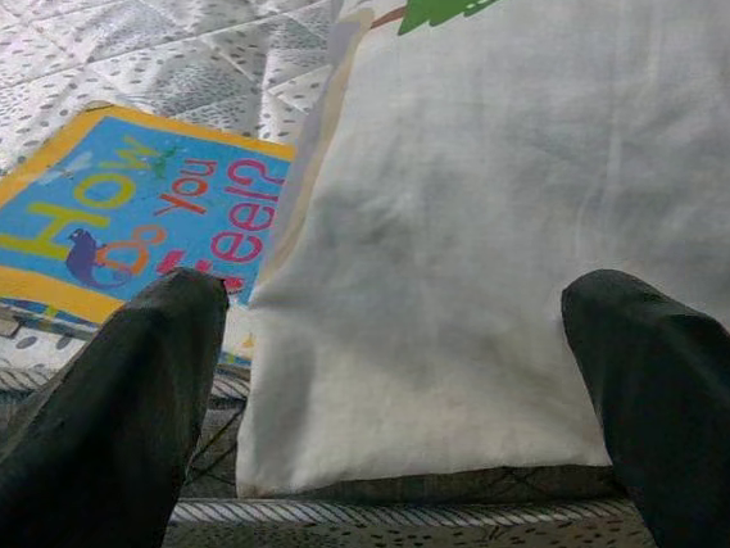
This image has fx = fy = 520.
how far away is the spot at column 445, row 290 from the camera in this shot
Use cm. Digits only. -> 18.6
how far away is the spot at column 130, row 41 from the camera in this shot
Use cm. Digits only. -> 43.7
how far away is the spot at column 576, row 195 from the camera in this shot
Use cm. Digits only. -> 16.7
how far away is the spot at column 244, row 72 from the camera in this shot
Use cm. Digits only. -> 42.2
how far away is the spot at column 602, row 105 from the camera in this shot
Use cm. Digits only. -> 16.8
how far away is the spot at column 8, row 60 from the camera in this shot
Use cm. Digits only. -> 40.5
